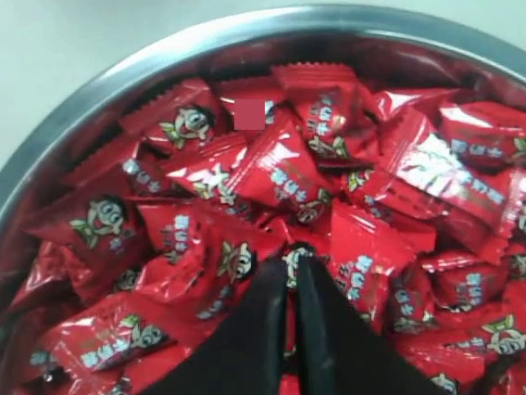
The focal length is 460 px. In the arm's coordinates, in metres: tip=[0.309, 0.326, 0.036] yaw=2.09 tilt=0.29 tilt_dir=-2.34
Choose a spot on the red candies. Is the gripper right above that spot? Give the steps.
Red candies: at (278, 173)
Going straight down, the gripper lands at: (297, 263)
Offset right in the image ≈ -0.007 m
Offset up in the image ≈ 0.027 m
Image right, in the arm's axes = (cos(yaw), sin(yaw)) = (cos(2.09), sin(2.09)) = (-0.496, 0.868)
Image up, in the arm's axes = (-sin(yaw), cos(yaw)) = (-0.868, -0.496)
Move = offset right · image right + offset up · image up = -0.007 · (-0.496, 0.868) + 0.027 · (-0.868, -0.496) = (-0.020, -0.019) m
Target = tip + move = (0.309, 0.326) + (-0.020, -0.019) = (0.289, 0.307) m
Length of the move = √((-0.020)² + (-0.019)²) = 0.028 m
Lined up (within 0.02 m)? 0.028 ≥ 0.02, so no
